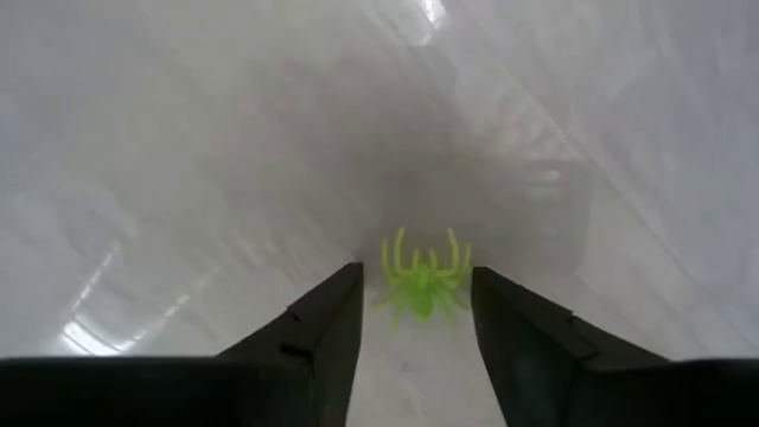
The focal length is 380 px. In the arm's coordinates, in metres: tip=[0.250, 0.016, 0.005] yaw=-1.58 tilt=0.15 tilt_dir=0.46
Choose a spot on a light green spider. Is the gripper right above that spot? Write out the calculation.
Light green spider: at (420, 285)
Where the gripper would land: (423, 280)
Offset right in the image ≈ -0.001 m
Offset up in the image ≈ -0.001 m
Image right, in the arm's axes = (cos(yaw), sin(yaw)) = (cos(-1.58), sin(-1.58)) = (-0.009, -1.000)
Image up, in the arm's axes = (-sin(yaw), cos(yaw)) = (1.000, -0.009)
Move = offset right · image right + offset up · image up = -0.001 · (-0.009, -1.000) + (-0.001) · (1.000, -0.009) = (-0.001, 0.001) m
Goal = tip + move = (0.250, 0.016) + (-0.001, 0.001) = (0.249, 0.017) m
Length of the move = √((-0.001)² + 0.001²) = 0.001 m
Lined up (within 0.02 m)? 0.001 < 0.02, so yes
